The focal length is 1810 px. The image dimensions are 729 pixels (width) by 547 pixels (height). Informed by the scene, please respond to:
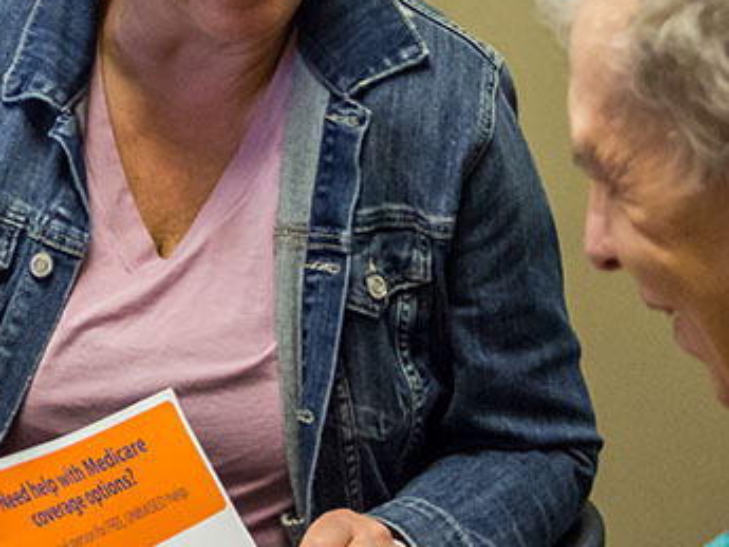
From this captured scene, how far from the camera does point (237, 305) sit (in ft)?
4.77

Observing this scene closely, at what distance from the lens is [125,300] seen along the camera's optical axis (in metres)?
1.46

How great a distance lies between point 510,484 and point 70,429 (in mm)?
355

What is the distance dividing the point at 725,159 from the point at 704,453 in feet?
5.84

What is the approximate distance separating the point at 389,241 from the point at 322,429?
0.16 m

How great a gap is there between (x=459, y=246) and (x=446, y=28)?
0.19 metres

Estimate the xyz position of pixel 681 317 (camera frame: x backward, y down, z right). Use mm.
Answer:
(-964, 23, 165)

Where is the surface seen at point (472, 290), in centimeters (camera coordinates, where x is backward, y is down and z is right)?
(-148, 1, 9)

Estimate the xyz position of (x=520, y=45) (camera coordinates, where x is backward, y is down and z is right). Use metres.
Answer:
(-2.30, -0.29, 0.20)

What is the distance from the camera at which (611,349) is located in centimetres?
244

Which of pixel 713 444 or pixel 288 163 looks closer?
pixel 288 163

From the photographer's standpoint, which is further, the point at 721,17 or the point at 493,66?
the point at 493,66

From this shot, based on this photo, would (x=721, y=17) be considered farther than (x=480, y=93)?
No

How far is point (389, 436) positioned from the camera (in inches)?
58.0

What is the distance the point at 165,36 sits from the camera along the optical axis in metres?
1.49

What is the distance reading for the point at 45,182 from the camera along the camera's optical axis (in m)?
1.48

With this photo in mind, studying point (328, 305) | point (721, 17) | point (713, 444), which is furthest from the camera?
point (713, 444)

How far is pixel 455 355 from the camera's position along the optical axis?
149cm

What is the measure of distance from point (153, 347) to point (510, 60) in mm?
976

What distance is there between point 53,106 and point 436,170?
12.6 inches

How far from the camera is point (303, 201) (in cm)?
146

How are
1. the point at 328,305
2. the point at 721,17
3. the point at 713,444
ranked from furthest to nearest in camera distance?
the point at 713,444, the point at 328,305, the point at 721,17

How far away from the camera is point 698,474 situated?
2.57 meters
